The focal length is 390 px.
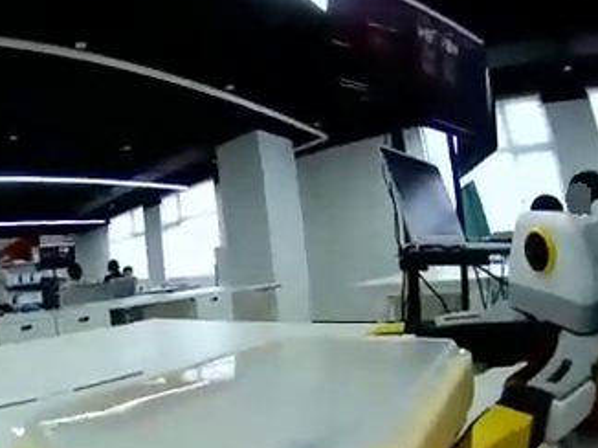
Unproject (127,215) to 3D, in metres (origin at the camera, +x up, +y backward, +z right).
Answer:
(0.189, -5.622, -2.639)

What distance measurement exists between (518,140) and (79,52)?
459.4 cm

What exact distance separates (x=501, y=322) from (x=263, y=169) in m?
4.303

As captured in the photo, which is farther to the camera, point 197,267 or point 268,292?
point 197,267

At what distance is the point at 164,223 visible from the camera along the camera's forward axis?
5748 mm

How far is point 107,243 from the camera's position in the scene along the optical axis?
5577mm

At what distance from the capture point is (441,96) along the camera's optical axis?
952mm

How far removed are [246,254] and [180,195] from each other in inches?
74.63

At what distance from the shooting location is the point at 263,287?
3762 millimetres

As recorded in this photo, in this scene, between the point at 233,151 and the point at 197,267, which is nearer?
the point at 233,151

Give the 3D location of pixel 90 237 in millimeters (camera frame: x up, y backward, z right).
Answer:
(-130, -5515, -3269)

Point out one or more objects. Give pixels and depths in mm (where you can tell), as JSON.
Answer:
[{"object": "clear storage box lid", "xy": [241, 441]}, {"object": "stand", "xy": [411, 259], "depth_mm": 843}]

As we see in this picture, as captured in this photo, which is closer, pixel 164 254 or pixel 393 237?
pixel 393 237

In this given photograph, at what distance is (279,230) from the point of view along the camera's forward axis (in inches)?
174.09

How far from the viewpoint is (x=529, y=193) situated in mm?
4021

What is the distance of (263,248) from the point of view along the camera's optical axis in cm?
432.3

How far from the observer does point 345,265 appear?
16.089ft

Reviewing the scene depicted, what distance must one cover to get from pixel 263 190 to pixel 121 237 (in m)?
2.654
